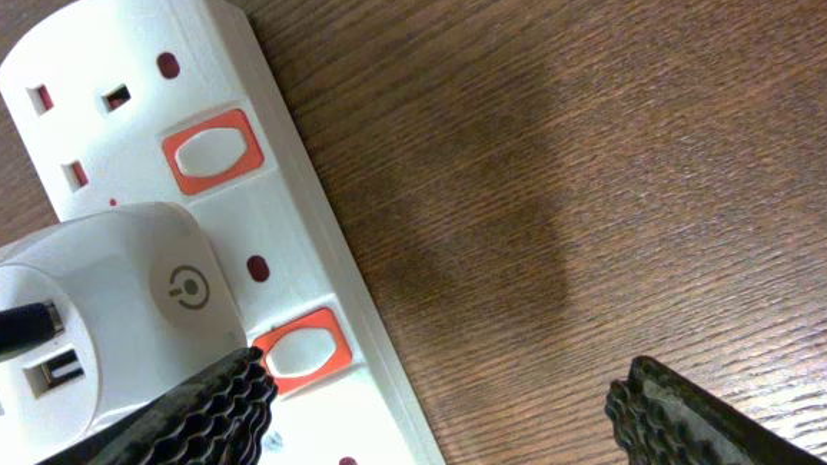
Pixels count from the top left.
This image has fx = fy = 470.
Laterally, the white adapter @ (119, 265) lies away from the gripper tips by 2.4 in left.
Pointing the TCP at the white adapter @ (119, 265) means moving it in the image up.
